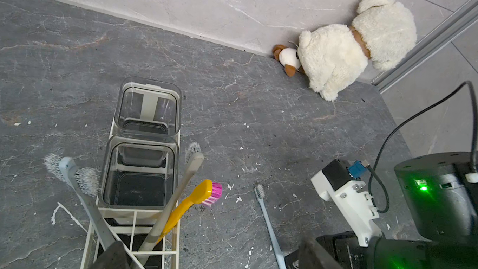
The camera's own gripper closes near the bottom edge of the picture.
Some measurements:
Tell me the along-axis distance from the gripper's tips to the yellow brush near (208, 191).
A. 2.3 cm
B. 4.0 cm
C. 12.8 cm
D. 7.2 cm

D

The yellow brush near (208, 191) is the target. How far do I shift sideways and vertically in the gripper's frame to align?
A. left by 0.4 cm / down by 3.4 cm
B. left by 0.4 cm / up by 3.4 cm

A

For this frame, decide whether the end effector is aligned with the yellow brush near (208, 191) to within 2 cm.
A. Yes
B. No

B

